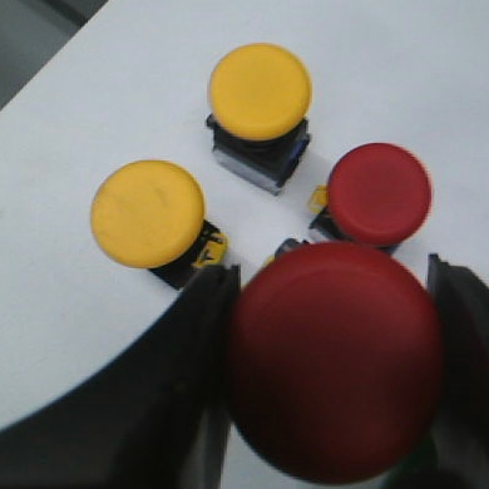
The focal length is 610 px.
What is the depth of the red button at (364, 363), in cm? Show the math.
Real span ~ 3.7 cm
Edges: (226, 363), (441, 363)
Span in pixels = 441 - 226 = 215 px
Depth = focal length * real span / span in pixels = 610 * 3.7 / 215 = 10.5 cm
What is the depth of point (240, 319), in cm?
10.5
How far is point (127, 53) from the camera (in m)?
0.31
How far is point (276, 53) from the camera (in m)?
0.23
